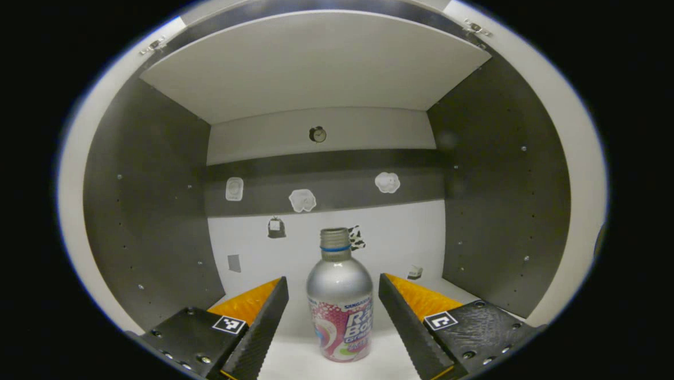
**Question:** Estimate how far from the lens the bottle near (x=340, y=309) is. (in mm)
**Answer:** 121 millimeters

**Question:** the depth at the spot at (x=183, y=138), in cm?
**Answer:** 22.4 centimeters

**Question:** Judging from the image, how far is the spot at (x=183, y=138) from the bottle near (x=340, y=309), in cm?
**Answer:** 36.3 centimeters

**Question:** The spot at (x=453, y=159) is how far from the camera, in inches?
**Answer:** 11.5 inches

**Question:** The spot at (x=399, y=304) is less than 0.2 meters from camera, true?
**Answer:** Yep

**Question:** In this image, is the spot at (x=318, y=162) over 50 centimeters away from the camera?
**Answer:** Nope

